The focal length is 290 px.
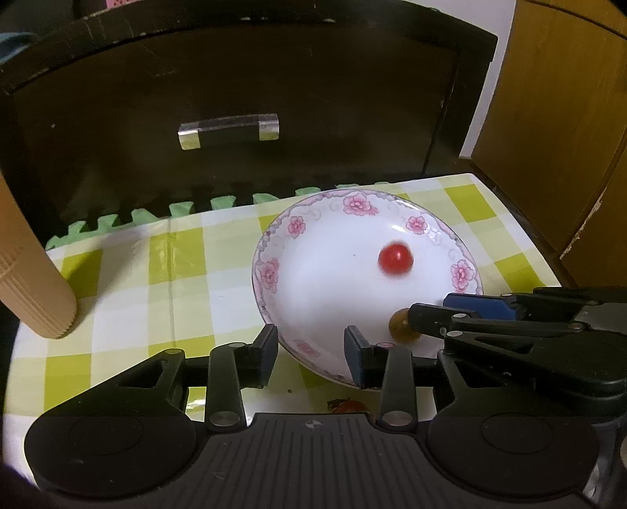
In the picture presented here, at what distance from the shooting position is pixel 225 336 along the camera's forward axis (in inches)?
8.24

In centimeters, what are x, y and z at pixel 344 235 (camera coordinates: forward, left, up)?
(26.6, -2.9, 2.6)

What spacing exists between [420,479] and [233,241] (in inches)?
9.81

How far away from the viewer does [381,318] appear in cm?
22.2

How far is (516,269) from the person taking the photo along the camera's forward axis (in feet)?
0.871

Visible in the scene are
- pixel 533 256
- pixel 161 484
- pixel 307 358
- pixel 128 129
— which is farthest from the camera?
pixel 533 256

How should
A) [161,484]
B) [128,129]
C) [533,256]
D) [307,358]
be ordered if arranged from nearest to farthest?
[161,484] < [307,358] < [128,129] < [533,256]

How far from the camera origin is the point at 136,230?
26.0 centimetres

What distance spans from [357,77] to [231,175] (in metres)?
0.158

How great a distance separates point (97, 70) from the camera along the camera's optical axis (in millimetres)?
156

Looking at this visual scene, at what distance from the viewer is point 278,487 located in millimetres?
41

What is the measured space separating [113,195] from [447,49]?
1.246 feet

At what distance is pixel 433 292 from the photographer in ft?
0.773

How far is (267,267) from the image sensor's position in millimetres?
219

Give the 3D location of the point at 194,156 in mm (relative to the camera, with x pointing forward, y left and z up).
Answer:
(255, 114, 104)

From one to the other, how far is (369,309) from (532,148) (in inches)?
28.36

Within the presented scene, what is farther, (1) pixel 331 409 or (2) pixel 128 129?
(2) pixel 128 129

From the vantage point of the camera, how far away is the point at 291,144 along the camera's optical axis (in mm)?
272

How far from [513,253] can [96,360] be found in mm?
424

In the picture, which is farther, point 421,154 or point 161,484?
point 421,154

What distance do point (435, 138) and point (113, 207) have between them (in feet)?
1.229

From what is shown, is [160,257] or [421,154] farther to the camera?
[421,154]

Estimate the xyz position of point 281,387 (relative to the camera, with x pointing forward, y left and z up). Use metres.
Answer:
(0.190, 0.022, -0.085)
